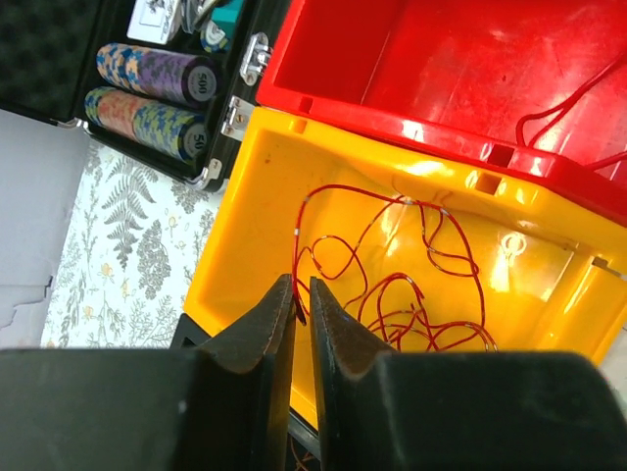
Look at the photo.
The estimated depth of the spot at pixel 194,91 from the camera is 29.9cm.
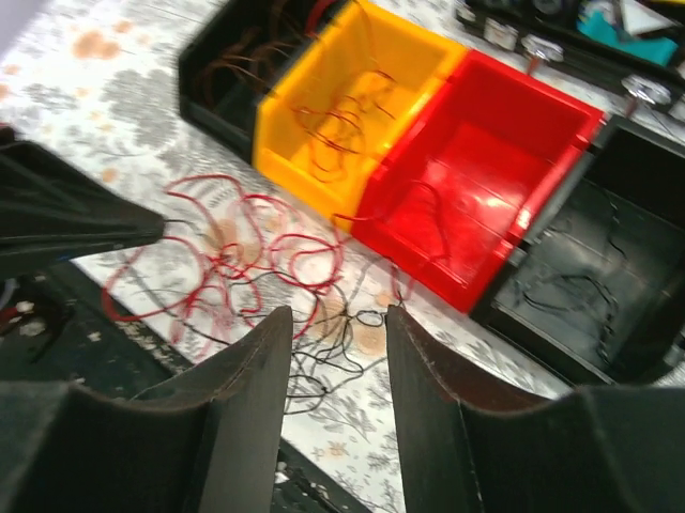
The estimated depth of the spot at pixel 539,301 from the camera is 34.9cm.
